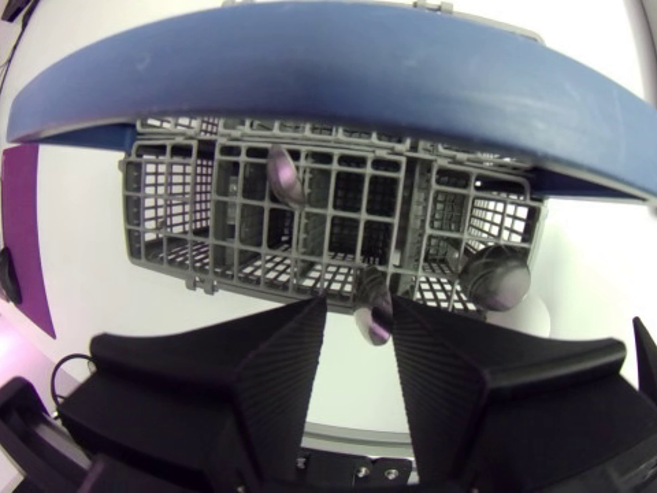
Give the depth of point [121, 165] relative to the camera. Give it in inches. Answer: 5.7 in.
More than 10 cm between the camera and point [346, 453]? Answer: Yes.
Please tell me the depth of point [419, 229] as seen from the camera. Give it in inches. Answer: 5.1 in from the camera.
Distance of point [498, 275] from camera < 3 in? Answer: No.
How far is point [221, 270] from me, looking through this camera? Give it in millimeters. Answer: I'd estimate 156 mm.
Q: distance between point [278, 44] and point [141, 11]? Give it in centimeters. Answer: It comes to 41.6 cm.
